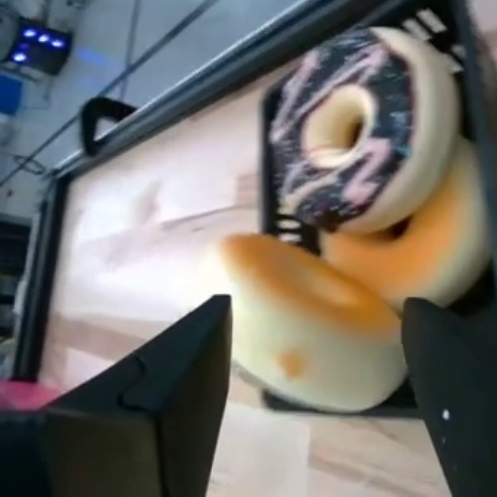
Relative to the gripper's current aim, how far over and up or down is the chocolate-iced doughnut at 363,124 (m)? Right by 0.023 m, up by 0.032 m.
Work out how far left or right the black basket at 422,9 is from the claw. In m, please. Right by 0.047 m.
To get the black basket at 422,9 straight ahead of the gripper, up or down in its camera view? Up.
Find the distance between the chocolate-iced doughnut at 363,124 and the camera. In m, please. 0.181 m.
